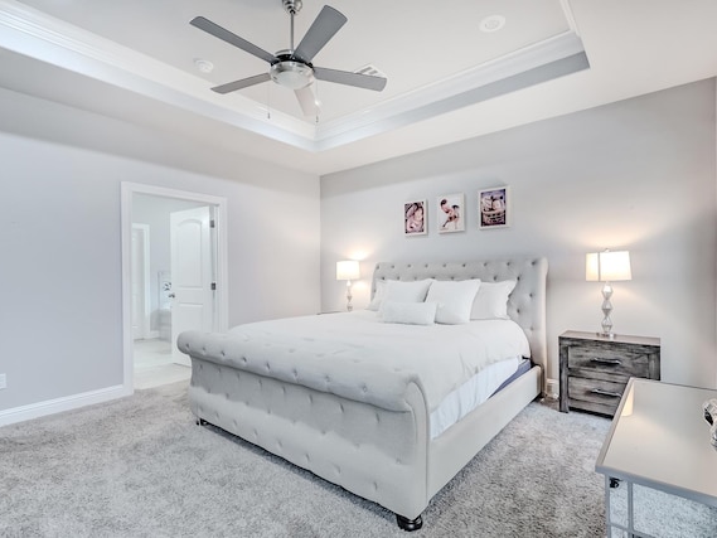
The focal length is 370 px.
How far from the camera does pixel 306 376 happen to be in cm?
202

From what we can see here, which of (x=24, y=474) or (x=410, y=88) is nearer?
(x=24, y=474)

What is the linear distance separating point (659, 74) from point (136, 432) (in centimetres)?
473

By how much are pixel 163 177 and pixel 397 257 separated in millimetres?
2773

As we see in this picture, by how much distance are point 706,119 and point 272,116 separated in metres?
3.89

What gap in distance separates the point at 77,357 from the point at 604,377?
177 inches

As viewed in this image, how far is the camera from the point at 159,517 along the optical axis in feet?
6.08

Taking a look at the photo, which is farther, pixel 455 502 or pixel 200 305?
pixel 200 305

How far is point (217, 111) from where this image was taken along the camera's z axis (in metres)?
3.69

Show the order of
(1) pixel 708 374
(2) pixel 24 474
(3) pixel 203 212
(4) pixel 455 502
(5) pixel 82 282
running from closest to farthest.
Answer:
(4) pixel 455 502 < (2) pixel 24 474 < (1) pixel 708 374 < (5) pixel 82 282 < (3) pixel 203 212

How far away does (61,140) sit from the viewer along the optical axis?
11.1 ft

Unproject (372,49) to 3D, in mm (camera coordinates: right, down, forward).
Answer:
(113, -1705, 2906)

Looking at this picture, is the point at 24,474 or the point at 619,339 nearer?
the point at 24,474

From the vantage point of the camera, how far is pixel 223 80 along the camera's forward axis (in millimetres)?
3443

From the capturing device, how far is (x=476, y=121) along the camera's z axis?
3599 mm

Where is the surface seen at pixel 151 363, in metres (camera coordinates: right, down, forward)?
(-2.75, 1.27, 5.13)

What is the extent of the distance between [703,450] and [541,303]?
7.44 feet

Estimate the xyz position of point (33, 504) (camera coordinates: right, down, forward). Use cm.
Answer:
(-166, 121, 199)

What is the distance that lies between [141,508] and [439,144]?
4.06m

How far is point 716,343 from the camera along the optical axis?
276cm

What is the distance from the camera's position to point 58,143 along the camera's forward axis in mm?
3367

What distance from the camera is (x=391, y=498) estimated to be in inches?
66.9

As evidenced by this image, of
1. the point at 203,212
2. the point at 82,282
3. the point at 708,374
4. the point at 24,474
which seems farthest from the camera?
the point at 203,212
